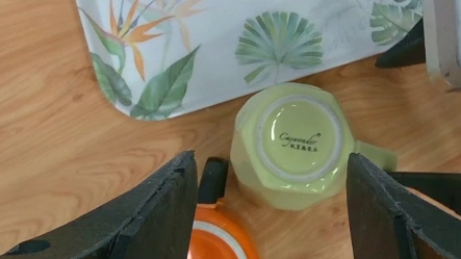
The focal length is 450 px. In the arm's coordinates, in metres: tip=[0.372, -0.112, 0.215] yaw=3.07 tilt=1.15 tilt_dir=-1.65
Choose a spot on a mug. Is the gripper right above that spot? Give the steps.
Mug: pixel (295, 145)
Spot straight below the gripper: (264, 186)
Offset right in the image: about 0.015 m
Offset up in the image: about 0.022 m
Image right, in the arm's axes = (cos(yaw), sin(yaw)) = (cos(3.07), sin(3.07)) = (-0.997, 0.072)
Image up, in the arm's axes = (-sin(yaw), cos(yaw)) = (-0.072, -0.997)
Move = offset right * image right + offset up * image up = 0.015 * (-0.997, 0.072) + 0.022 * (-0.072, -0.997) = (-0.017, -0.021) m
Target = tip + move = (0.372, -0.112) + (-0.017, -0.021) = (0.355, -0.133) m
Length of the move = sqrt((-0.017)^2 + (-0.021)^2) = 0.027 m
Lined up (within 0.02 m)? 0.027 >= 0.02, so no
